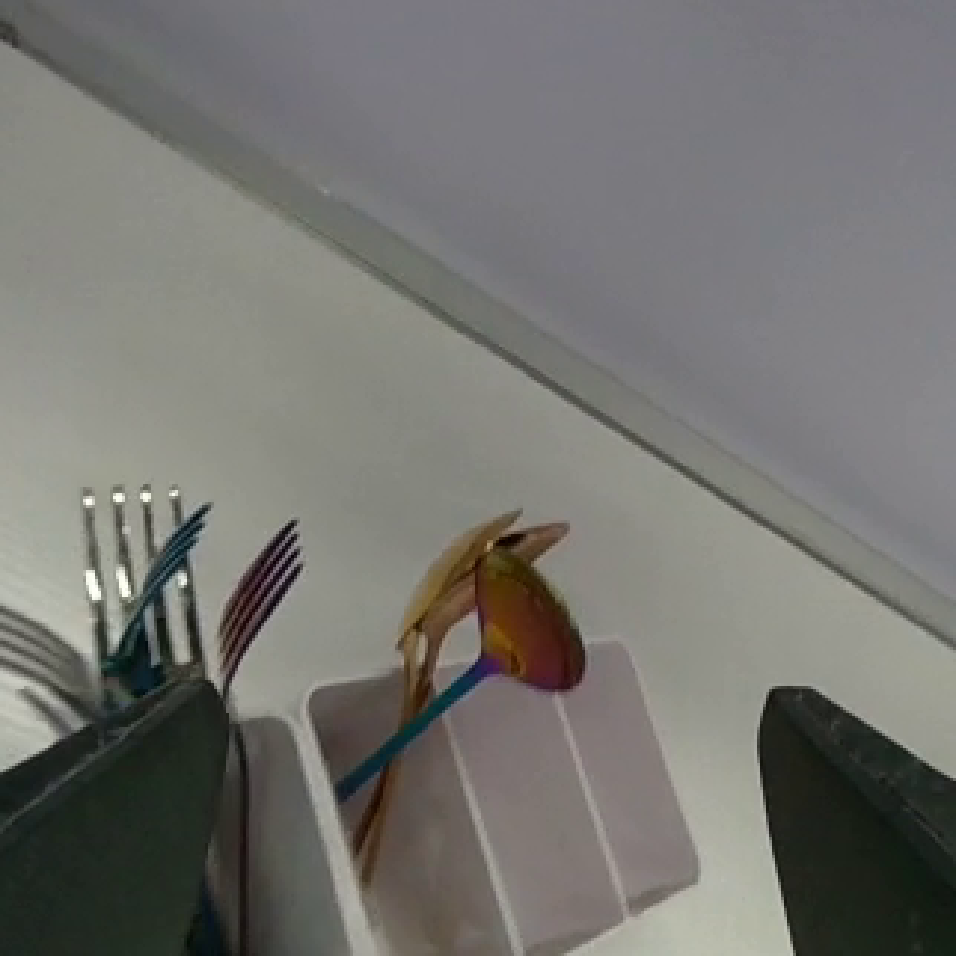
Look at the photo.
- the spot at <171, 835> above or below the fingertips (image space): below
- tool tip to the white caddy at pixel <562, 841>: 24 cm
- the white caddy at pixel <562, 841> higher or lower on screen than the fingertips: lower
